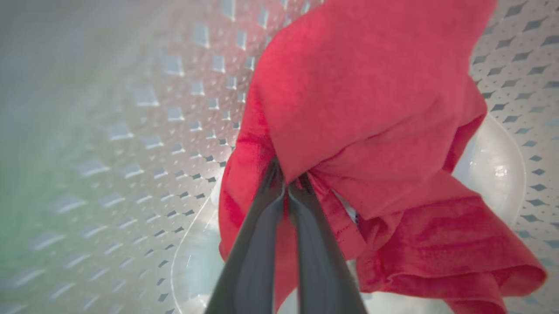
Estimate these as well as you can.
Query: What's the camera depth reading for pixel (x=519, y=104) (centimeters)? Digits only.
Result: 13.8
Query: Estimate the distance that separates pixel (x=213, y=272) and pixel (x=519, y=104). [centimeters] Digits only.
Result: 23.9
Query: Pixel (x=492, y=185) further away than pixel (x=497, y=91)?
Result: Yes.
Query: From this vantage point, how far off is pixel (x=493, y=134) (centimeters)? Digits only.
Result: 16.0
